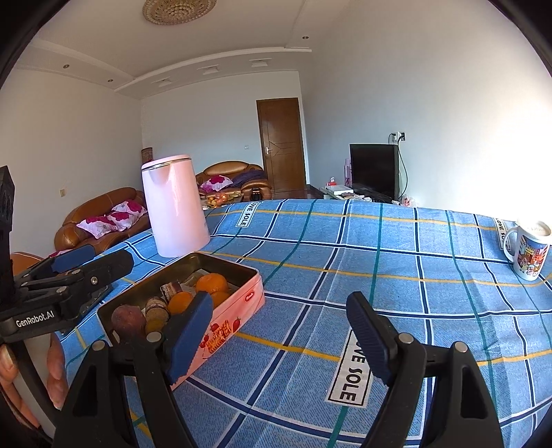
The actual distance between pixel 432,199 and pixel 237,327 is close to 155.1 centimeters.
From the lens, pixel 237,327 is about 23.1 centimeters away.
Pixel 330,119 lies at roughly 273.5 centimeters from the camera.
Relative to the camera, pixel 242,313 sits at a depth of 23.7 centimeters.
